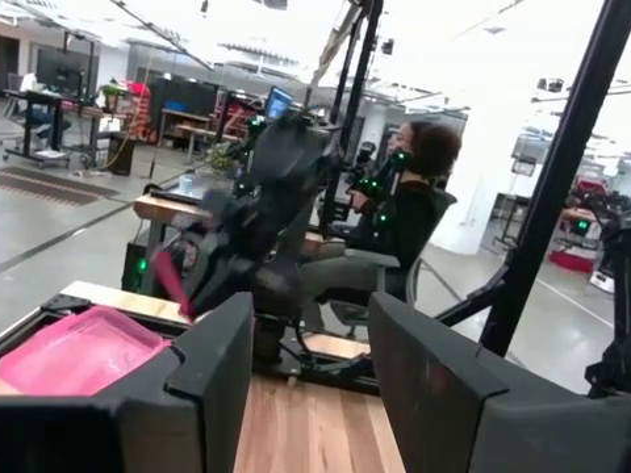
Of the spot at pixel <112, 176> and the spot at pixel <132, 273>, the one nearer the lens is the spot at pixel <132, 273>.
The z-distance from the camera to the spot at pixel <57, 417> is 0.03 m.
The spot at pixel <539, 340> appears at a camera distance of 3.57 m.
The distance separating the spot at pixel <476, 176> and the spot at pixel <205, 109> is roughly 3.40 m.
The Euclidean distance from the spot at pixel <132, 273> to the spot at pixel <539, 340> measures 3.18 m.
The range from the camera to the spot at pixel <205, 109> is 5.32 m.
